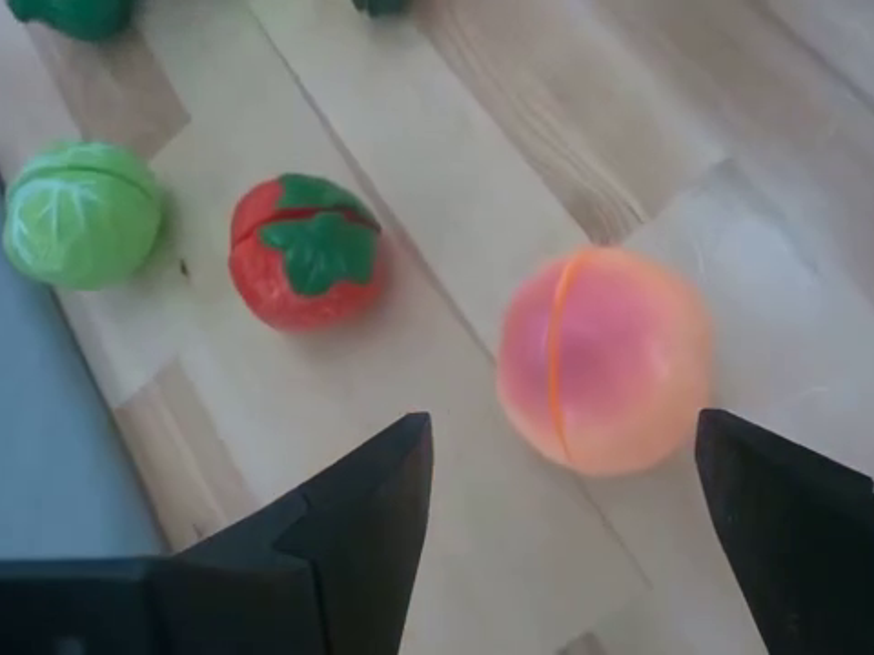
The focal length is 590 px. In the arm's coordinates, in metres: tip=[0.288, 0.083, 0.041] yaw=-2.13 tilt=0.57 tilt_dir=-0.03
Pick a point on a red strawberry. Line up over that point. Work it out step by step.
Red strawberry: pixel (304, 250)
Going straight down, the gripper lands at: (583, 428)
Gap right in the picture ≈ -0.075 m
Gap up in the picture ≈ 0.046 m
Picture right, in the arm's axes = (cos(yaw), sin(yaw)) = (cos(-2.13), sin(-2.13)) = (-0.531, -0.848)
Picture up, in the arm's axes = (-sin(yaw), cos(yaw)) = (0.848, -0.531)
Move = gap right * picture right + gap up * picture up = -0.075 * (-0.531, -0.848) + 0.046 * (0.848, -0.531) = (0.079, 0.039) m
Target = tip + move = (0.288, 0.083) + (0.079, 0.039) = (0.367, 0.122) m
Length of the move = sqrt(0.079^2 + 0.039^2) = 0.088 m
Lined up before the move (within 0.02 m)? 0.088 >= 0.02, so no
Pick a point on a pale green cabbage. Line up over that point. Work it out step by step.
Pale green cabbage: pixel (82, 211)
Going straight down, the gripper lands at: (583, 428)
Gap right in the picture ≈ -0.162 m
Gap up in the picture ≈ 0.066 m
Picture right, in the arm's axes = (cos(yaw), sin(yaw)) = (cos(-2.13), sin(-2.13)) = (-0.531, -0.848)
Picture up, in the arm's axes = (-sin(yaw), cos(yaw)) = (0.848, -0.531)
Move = gap right * picture right + gap up * picture up = -0.162 * (-0.531, -0.848) + 0.066 * (0.848, -0.531) = (0.142, 0.102) m
Target = tip + move = (0.288, 0.083) + (0.142, 0.102) = (0.430, 0.185) m
Length of the move = sqrt(0.142^2 + 0.102^2) = 0.175 m
Lined up before the move (within 0.02 m)? 0.175 >= 0.02, so no
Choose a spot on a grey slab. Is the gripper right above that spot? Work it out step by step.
Grey slab: pixel (8, 437)
Going straight down, the gripper lands at: (583, 428)
Gap right in the picture ≈ -0.223 m
Gap up in the picture ≈ -0.007 m
Picture right, in the arm's axes = (cos(yaw), sin(yaw)) = (cos(-2.13), sin(-2.13)) = (-0.531, -0.848)
Picture up, in the arm's axes = (-sin(yaw), cos(yaw)) = (0.848, -0.531)
Move = gap right * picture right + gap up * picture up = -0.223 * (-0.531, -0.848) + (-0.007) * (0.848, -0.531) = (0.112, 0.193) m
Target = tip + move = (0.288, 0.083) + (0.112, 0.193) = (0.400, 0.276) m
Length of the move = sqrt(0.112^2 + 0.193^2) = 0.223 m
Lined up (within 0.02 m)? 0.223 >= 0.02, so no
